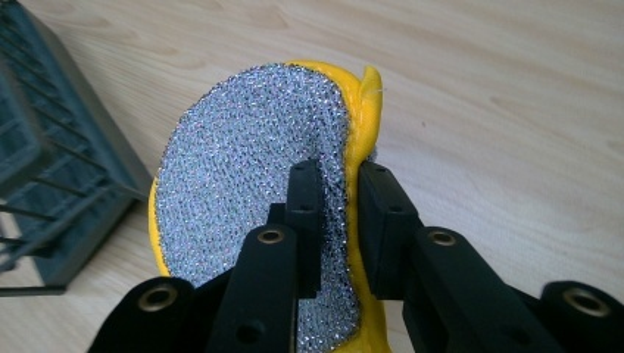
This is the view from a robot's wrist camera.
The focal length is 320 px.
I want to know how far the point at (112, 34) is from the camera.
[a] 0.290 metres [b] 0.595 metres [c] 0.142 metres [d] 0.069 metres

[a] 0.290 metres

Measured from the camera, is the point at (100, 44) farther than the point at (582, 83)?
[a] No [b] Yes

[b] Yes

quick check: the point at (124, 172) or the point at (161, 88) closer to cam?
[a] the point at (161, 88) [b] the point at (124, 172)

[b] the point at (124, 172)

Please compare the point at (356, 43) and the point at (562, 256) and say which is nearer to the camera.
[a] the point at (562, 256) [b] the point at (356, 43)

[a] the point at (562, 256)

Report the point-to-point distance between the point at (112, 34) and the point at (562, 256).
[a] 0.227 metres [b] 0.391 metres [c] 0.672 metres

[b] 0.391 metres

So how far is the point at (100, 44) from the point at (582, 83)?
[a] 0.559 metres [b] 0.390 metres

[b] 0.390 metres

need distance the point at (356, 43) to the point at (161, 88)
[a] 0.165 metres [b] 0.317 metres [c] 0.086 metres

[a] 0.165 metres

